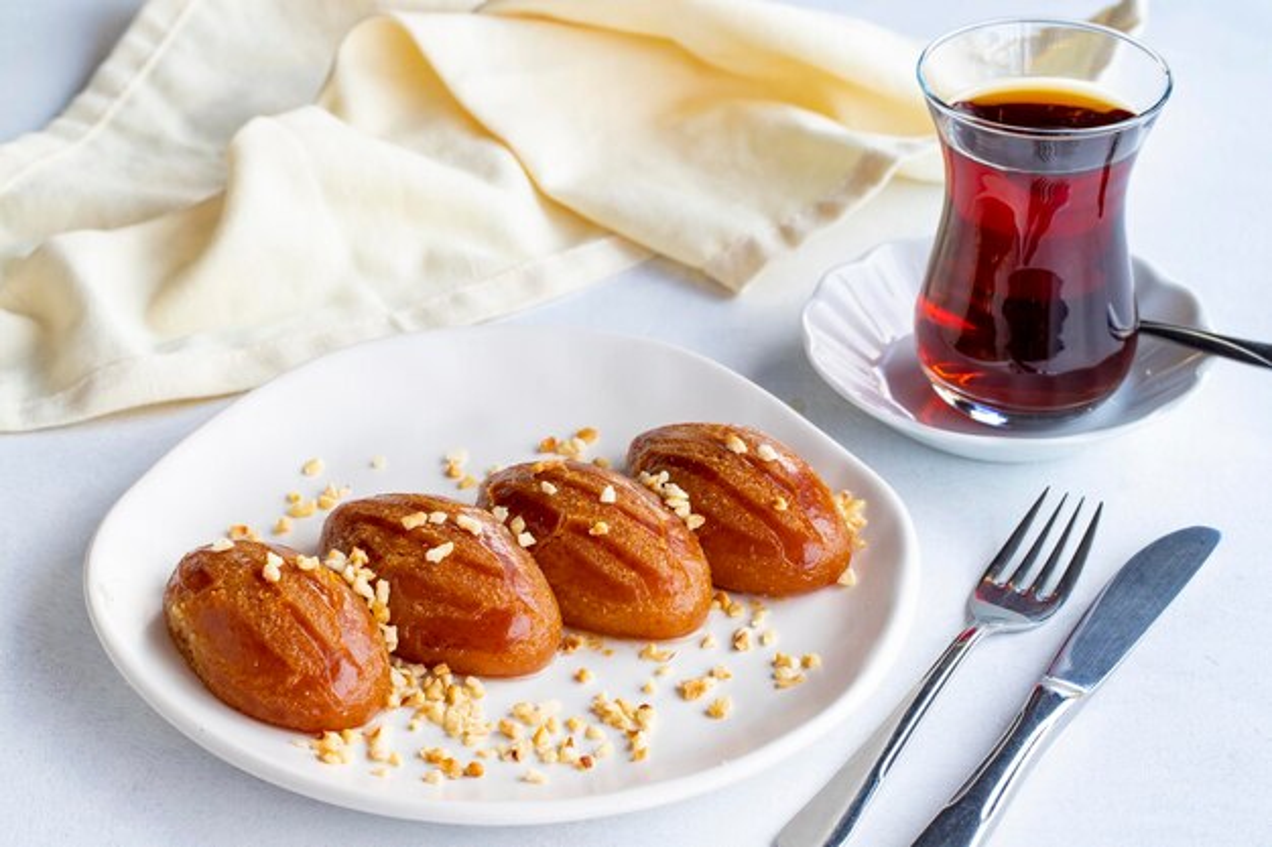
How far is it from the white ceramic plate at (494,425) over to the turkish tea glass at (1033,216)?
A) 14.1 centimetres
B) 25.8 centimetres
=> A)
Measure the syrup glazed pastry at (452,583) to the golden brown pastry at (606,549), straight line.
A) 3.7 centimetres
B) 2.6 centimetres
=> A)
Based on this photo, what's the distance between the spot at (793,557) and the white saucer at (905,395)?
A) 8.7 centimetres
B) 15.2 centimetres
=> A)
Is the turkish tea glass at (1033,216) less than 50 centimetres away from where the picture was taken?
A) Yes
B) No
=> B)
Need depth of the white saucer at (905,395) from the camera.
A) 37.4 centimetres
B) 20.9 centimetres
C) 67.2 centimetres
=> C)
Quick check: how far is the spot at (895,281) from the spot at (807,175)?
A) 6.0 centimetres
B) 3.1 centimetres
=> A)
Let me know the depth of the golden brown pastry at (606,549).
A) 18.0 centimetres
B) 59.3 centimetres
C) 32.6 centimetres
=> B)
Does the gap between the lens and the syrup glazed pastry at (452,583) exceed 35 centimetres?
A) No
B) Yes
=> B)
